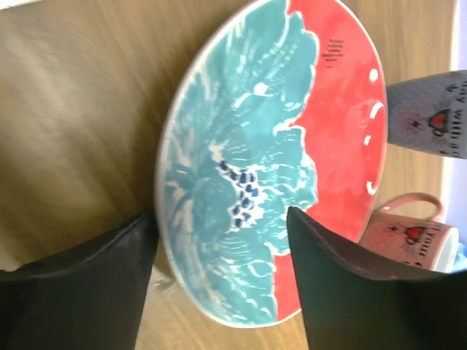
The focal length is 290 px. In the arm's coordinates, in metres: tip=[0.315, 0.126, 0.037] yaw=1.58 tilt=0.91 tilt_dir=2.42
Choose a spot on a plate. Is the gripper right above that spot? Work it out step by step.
Plate: pixel (276, 122)
Spot straight below the gripper: (210, 208)
Error right in the picture ≈ 0.054 m
Error up in the picture ≈ 0.046 m
Picture right, in the arm's axes = (cos(yaw), sin(yaw)) = (cos(1.58), sin(1.58)) = (-0.009, 1.000)
Picture up, in the arm's axes = (-sin(yaw), cos(yaw)) = (-1.000, -0.009)
Move = error right × picture right + error up × picture up = 0.054 × (-0.009, 1.000) + 0.046 × (-1.000, -0.009) = (-0.046, 0.054) m
Target = tip + move = (0.315, 0.126) + (-0.046, 0.054) = (0.269, 0.180) m
Distance to move = √((-0.046)² + 0.054²) = 0.071 m
Lined up (within 0.02 m)? 0.071 ≥ 0.02, so no
